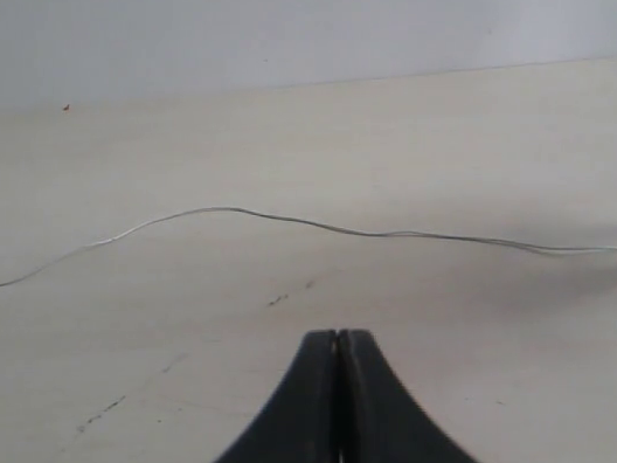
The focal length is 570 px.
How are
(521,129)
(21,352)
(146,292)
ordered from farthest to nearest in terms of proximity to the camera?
(521,129), (146,292), (21,352)

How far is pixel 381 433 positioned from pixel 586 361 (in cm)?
28.7

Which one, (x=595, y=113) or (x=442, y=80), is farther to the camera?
(x=442, y=80)

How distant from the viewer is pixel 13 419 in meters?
0.331

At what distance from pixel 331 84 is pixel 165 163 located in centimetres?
22.5

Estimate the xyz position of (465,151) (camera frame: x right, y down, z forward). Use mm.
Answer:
(143, -73, 515)

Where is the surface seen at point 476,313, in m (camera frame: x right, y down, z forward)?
(0.105, 0.051, 0.358)

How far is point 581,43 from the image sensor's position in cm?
64.8

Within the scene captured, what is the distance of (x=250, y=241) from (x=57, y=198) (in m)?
0.193

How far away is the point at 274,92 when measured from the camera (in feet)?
2.157

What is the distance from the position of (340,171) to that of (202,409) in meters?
0.254

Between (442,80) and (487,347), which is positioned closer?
(487,347)

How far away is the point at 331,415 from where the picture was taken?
8.8cm

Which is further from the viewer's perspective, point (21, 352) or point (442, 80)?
point (442, 80)

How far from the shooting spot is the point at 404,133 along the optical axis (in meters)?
0.552

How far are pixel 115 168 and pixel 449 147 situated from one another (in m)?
0.311

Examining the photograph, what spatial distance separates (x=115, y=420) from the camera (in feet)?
1.062

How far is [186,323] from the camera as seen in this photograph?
0.376m

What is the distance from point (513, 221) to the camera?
0.427m

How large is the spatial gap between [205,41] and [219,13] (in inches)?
1.37

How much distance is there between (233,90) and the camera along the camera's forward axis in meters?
0.666

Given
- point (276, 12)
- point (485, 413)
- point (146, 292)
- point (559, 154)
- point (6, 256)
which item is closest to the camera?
point (485, 413)

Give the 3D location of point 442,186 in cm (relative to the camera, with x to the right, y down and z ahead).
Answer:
(11.1, -3.7, 47.4)
